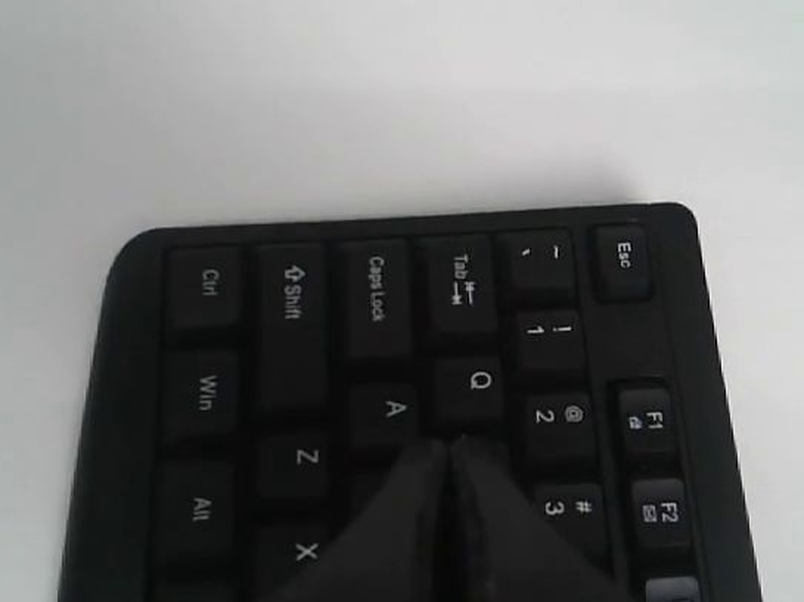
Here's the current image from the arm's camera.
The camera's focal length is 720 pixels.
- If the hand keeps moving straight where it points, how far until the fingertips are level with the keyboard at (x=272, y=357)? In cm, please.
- 4.5 centimeters.
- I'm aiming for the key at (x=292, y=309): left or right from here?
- Left.
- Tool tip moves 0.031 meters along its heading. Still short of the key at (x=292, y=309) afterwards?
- Yes.
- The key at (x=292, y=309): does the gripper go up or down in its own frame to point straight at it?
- Up.
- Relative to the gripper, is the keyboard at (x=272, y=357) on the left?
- Yes.
